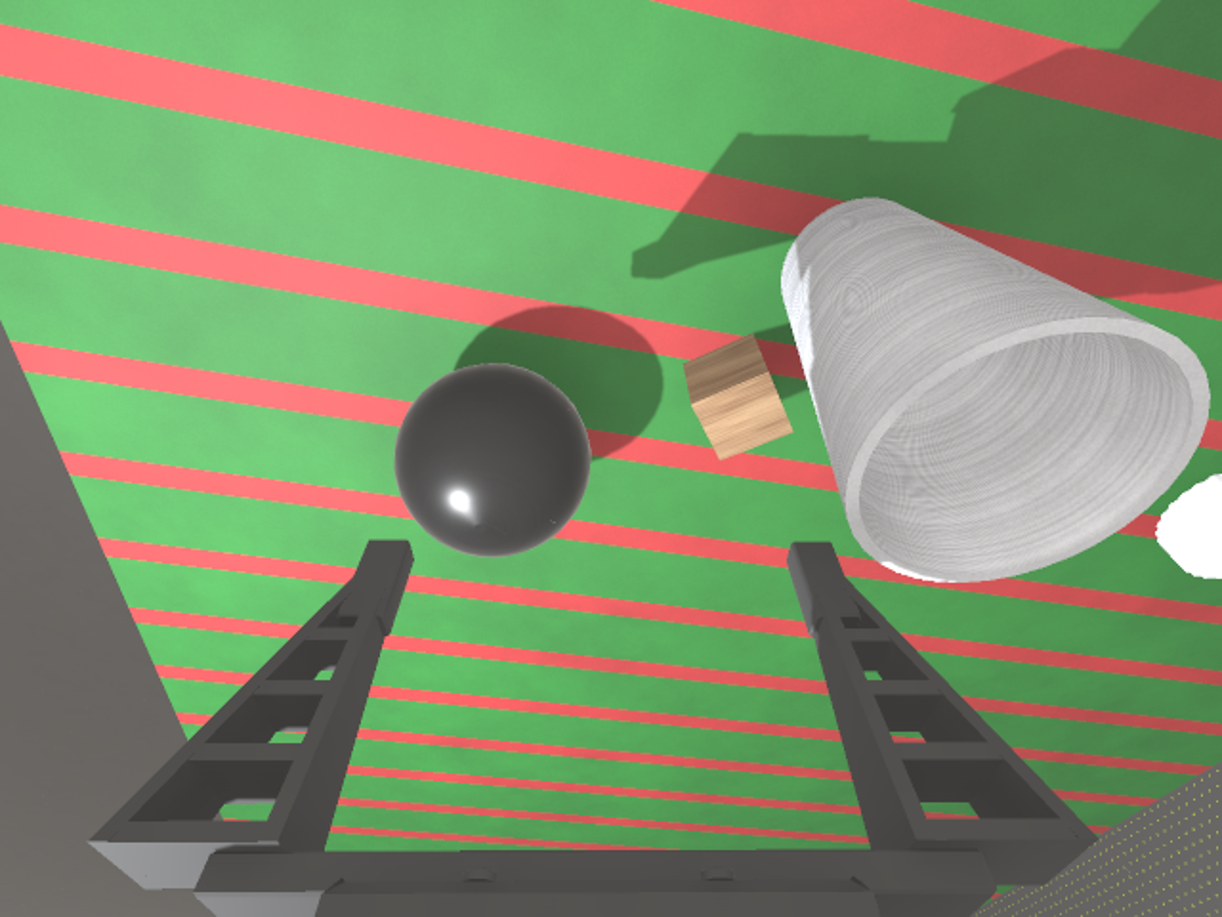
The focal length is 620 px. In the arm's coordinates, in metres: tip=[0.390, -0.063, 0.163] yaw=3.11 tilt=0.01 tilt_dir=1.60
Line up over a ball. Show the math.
Ball: at (491, 459)
Going straight down, the gripper lands at: (602, 340)
Offset right in the image ~ -0.035 m
Offset up in the image ~ -0.009 m
Image right, in the arm's axes = (cos(yaw), sin(yaw)) = (cos(3.11), sin(3.11)) = (-1.000, 0.032)
Image up, in the arm's axes = (-sin(yaw), cos(yaw)) = (-0.032, -1.000)
Move = offset right * image right + offset up * image up = -0.035 * (-1.000, 0.032) + (-0.009) * (-0.032, -1.000) = (0.035, 0.008) m
Target = tip + move = (0.390, -0.063) + (0.035, 0.008) = (0.425, -0.055) m
Distance to move = sqrt(0.035**2 + 0.008**2) = 0.036 m
Lined up to begin with (within 0.02 m)? 0.036 >= 0.02, so no
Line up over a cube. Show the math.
Cube: at (736, 398)
Going straight down, the gripper lands at: (602, 340)
Offset right in the image ~ 0.048 m
Offset up in the image ~ -0.006 m
Image right, in the arm's axes = (cos(yaw), sin(yaw)) = (cos(3.11), sin(3.11)) = (-1.000, 0.032)
Image up, in the arm's axes = (-sin(yaw), cos(yaw)) = (-0.032, -1.000)
Move = offset right * image right + offset up * image up = 0.048 * (-1.000, 0.032) + (-0.006) * (-0.032, -1.000) = (-0.048, 0.008) m
Target = tip + move = (0.390, -0.063) + (-0.048, 0.008) = (0.342, -0.055) m
Distance to move = sqrt((-0.048)**2 + 0.008**2) = 0.049 m
Lined up to begin with (within 0.02 m)? 0.049 >= 0.02, so no
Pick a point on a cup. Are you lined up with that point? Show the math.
Cup: at (995, 425)
Going straight down, the gripper lands at: (602, 340)
Offset right in the image ~ 0.114 m
Offset up in the image ~ 0.012 m, after correcting for the viewing angle (in raw pixels, the point is below the landing spot)
Image right, in the arm's axes = (cos(yaw), sin(yaw)) = (cos(3.11), sin(3.11)) = (-1.000, 0.032)
Image up, in the arm's axes = (-sin(yaw), cos(yaw)) = (-0.032, -1.000)
Move = offset right * image right + offset up * image up = 0.114 * (-1.000, 0.032) + 0.012 * (-0.032, -1.000) = (-0.114, -0.008) m
Target = tip + move = (0.390, -0.063) + (-0.114, -0.008) = (0.276, -0.071) m
Distance to move = sqrt((-0.114)**2 + (-0.008)**2) = 0.114 m
Lined up (within 0.02 m)? 0.114 >= 0.02, so no
